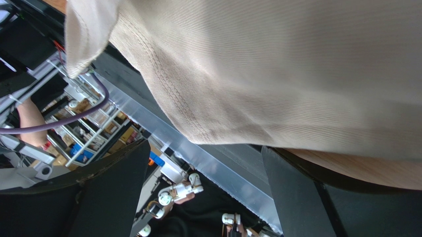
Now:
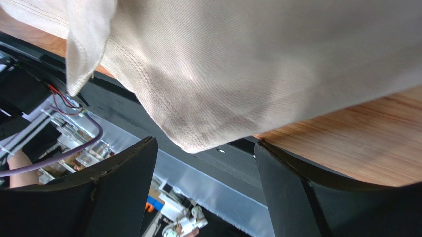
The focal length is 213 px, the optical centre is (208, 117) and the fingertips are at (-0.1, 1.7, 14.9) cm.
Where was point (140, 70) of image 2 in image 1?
[149, 53]
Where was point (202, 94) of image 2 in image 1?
[217, 91]
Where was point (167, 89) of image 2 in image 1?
[178, 79]
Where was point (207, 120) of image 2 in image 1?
[219, 119]
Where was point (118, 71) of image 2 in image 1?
[125, 47]
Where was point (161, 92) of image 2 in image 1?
[171, 80]
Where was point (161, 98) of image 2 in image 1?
[170, 87]
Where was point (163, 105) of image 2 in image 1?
[172, 95]
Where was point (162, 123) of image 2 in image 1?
[169, 112]
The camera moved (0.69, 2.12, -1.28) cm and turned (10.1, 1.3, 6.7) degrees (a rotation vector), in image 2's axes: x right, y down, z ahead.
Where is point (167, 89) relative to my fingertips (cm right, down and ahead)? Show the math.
In image 1: (178, 79)
Lens distortion: small
Corrected for the turn = (178, 79) rotated by (-10.1, -1.3, -6.7) degrees = (172, 121)
Disparity in y = 121 - 89 = 32 px
Pixels from centre = 121 - 117 = 4 px
Depth = (focal length * move down - pixels from centre * move ahead) / disparity = (213 * 2.12 - 4 * (-1.28)) / 32 = (451.56 - (-5.12)) / 32 = 456.68 / 32 = 14.3 cm
Right of the camera = (x - centre x) * depth / focal length = (167 - 208) * 14.3 / 213 = -2.8 cm
Down from the camera = (y - centre y) * depth / focal length = (89 - 117) * 14.3 / 213 = -1.9 cm
Offset = (right, down, depth) - fingertips = (-2.8, -1.9, 14.3) - (-0.1, 1.7, 14.9) = (-2.7, -3.6, -0.6) cm
Would the fingertips close on that exact spot? no
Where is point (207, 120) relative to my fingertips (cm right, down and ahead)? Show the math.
In image 1: (219, 119)
Lens distortion: small
Corrected for the turn = (219, 119) rotated by (-10.1, -1.3, -6.7) degrees = (217, 156)
Disparity in y = 156 - 120 = 36 px
Pixels from centre = 156 - 117 = 39 px
Depth = (focal length * move down - pixels from centre * move ahead) / disparity = (213 * 2.12 - 39 * (-1.28)) / 36 = (451.56 - (-49.92)) / 36 = 501.48 / 36 = 13.9 cm
Right of the camera = (x - centre x) * depth / focal length = (207 - 208) * 13.9 / 213 = -0.1 cm
Down from the camera = (y - centre y) * depth / focal length = (120 - 117) * 13.9 / 213 = 0.2 cm
Offset = (right, down, depth) - fingertips = (-0.1, 0.2, 13.9) - (-0.1, 1.7, 14.9) = (0.0, -1.5, -1.0) cm
Would the fingertips close on that exact spot? maybe
